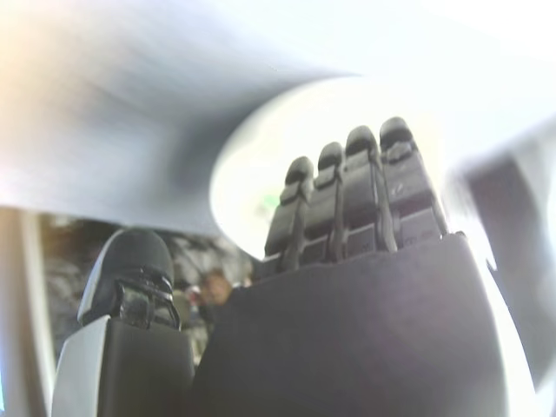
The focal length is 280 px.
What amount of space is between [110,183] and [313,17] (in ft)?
0.678

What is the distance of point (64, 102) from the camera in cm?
13.5

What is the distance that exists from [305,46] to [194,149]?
117 mm

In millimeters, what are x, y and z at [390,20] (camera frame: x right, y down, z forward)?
(45, -97, 137)

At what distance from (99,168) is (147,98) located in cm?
9.4

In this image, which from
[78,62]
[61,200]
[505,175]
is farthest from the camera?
[505,175]

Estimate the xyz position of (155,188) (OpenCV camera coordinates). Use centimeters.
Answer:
(-13.6, -3.3, 27.6)

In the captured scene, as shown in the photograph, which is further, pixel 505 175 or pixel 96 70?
pixel 505 175

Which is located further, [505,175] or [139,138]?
[505,175]

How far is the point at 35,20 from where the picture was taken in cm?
9.2

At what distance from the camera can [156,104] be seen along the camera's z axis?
0.155m

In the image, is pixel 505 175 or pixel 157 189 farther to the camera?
pixel 505 175

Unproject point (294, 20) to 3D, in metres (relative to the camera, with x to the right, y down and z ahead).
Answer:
(-0.001, -0.087, 0.123)

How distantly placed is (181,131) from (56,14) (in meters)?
0.097

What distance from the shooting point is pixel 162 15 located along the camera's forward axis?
104mm

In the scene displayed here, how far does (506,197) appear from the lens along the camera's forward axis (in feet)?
2.174

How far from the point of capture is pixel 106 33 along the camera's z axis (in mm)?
105

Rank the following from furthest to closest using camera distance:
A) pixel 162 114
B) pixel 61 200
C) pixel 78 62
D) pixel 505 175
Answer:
pixel 505 175, pixel 61 200, pixel 162 114, pixel 78 62

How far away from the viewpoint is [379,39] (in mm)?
149

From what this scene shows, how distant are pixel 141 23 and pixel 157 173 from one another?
15.4 cm

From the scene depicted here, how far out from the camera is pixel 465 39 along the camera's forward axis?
0.167 metres

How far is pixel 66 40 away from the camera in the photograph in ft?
0.338
